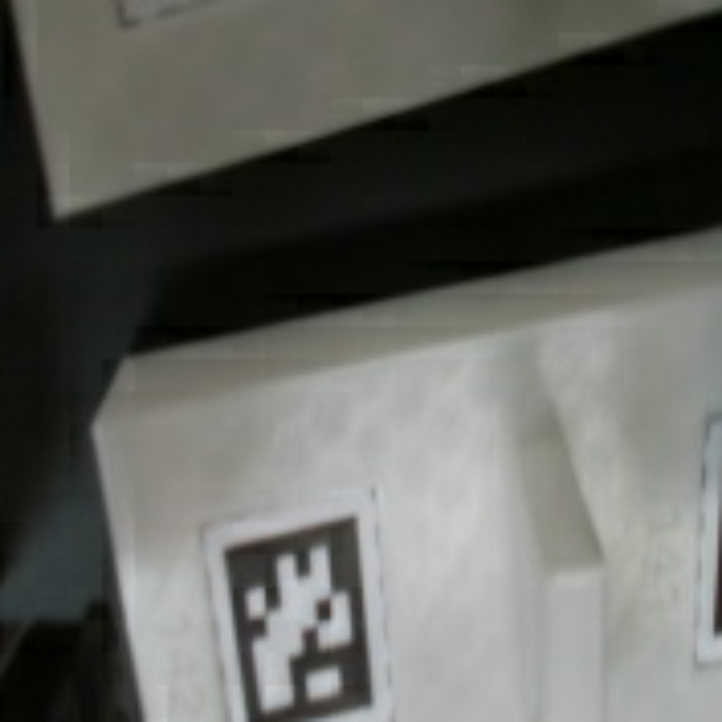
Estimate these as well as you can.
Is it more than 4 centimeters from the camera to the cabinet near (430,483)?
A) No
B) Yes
B
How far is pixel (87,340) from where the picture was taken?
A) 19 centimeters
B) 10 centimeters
B
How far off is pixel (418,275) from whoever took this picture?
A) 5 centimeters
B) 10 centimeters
B
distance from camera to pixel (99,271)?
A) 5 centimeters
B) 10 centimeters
B
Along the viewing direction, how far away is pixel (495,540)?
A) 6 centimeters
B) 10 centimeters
B
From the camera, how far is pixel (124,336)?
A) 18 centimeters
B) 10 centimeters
B
